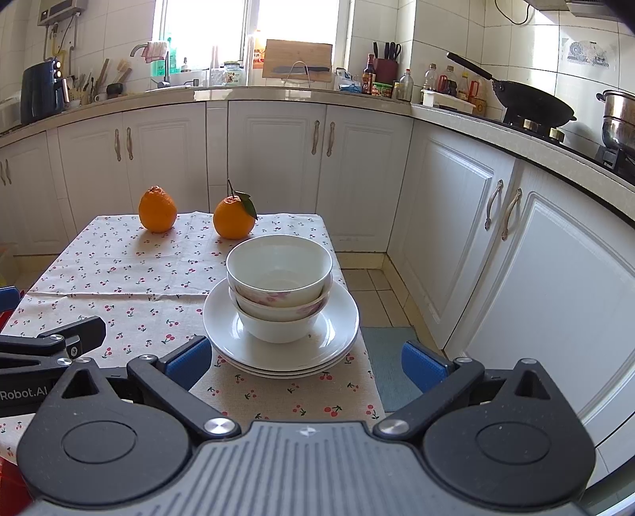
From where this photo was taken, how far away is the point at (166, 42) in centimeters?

102.4 centimeters

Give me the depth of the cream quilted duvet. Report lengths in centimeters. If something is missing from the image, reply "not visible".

not visible

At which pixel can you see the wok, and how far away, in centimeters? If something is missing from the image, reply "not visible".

(532, 103), 59.4 centimeters

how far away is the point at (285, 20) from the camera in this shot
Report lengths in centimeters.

120.6 centimeters

